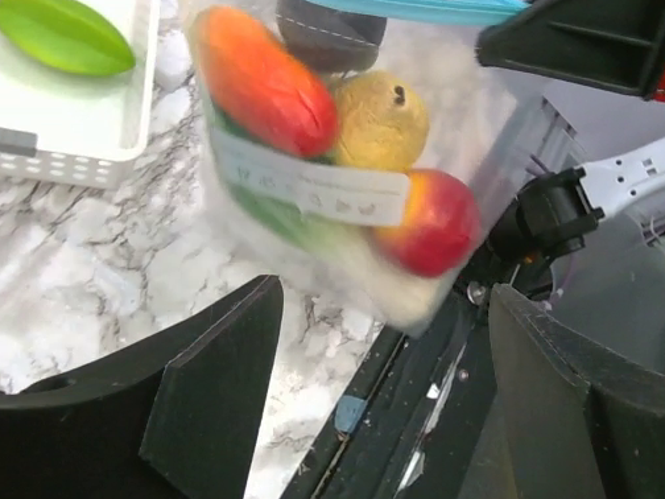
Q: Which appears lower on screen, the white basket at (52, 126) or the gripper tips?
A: the gripper tips
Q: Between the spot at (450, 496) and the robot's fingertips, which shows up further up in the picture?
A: the robot's fingertips
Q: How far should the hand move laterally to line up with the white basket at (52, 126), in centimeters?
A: 27.9 cm to the left
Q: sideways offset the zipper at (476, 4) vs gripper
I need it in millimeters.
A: 41 mm to the right
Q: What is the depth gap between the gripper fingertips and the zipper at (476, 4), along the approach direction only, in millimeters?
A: about 154 mm
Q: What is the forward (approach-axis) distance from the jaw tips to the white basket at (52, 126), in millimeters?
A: about 252 mm
